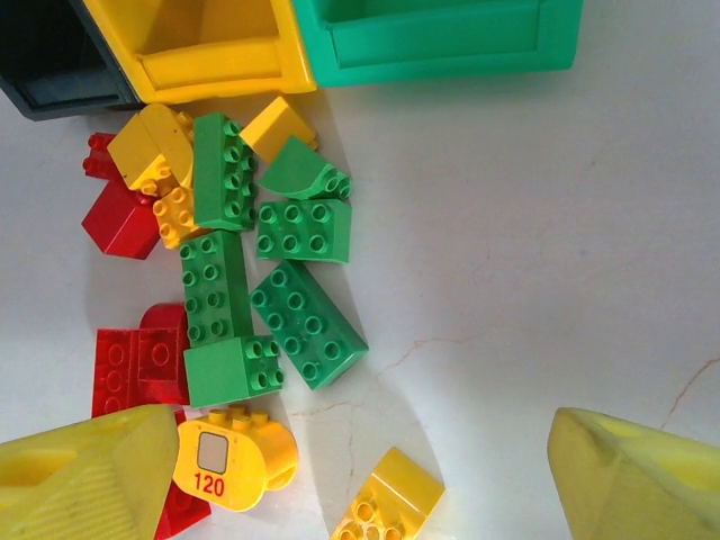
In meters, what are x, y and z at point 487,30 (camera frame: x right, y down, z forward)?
(0.055, -0.101, 0.185)

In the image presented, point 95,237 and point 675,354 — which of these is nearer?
point 675,354

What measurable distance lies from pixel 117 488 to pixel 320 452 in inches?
6.96

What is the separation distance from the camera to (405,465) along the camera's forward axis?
0.702 ft

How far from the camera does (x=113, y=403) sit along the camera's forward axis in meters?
0.27

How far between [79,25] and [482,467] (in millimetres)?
416

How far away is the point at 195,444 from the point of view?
23.0 cm

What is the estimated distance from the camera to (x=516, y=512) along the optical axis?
198 mm

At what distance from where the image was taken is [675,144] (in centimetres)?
18.9

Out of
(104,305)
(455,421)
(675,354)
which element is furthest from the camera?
(104,305)

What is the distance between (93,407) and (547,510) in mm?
263

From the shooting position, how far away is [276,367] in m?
0.25

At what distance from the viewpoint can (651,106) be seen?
0.19 meters

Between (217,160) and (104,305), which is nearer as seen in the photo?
(217,160)

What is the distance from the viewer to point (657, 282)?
186 mm

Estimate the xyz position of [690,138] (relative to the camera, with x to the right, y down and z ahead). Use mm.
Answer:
(142, -56, 187)

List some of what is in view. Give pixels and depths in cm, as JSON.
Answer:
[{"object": "yellow bin", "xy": [214, 62], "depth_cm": 23.9}]

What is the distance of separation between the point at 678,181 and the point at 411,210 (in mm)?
118
